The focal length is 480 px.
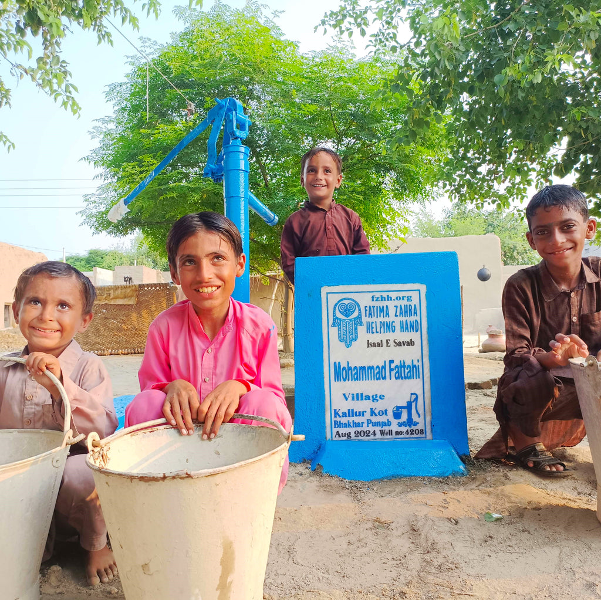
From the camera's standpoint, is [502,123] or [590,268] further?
[502,123]

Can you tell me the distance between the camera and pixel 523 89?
12.4 ft

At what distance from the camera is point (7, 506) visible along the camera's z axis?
1119mm

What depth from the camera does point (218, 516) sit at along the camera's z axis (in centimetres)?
103

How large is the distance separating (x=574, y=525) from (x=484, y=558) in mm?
453

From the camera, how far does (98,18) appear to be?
496 cm

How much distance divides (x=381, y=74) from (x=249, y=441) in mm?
8121

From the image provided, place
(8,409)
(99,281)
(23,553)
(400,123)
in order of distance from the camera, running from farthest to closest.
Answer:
1. (99,281)
2. (400,123)
3. (8,409)
4. (23,553)

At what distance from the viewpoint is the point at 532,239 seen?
2.34m

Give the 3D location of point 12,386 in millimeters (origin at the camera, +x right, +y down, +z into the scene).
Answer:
(-960, 290, 1594)

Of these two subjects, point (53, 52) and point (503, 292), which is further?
point (53, 52)

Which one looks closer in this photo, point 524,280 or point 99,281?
point 524,280

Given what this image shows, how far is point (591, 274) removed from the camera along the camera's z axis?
231 cm

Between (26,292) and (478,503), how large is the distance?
1947 mm

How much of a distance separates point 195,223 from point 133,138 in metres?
7.86

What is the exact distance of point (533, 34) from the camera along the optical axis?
335 cm

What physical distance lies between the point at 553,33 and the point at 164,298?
7.96 meters

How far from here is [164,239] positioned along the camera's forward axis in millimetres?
9273

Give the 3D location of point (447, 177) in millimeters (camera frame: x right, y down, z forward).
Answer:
(1585, -1322, 5152)

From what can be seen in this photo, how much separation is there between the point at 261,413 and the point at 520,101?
3.59 metres

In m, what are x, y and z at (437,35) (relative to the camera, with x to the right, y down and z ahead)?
(0.95, -1.84, 3.33)

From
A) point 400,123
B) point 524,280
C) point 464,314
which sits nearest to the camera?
point 524,280

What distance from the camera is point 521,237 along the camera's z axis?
3006 centimetres
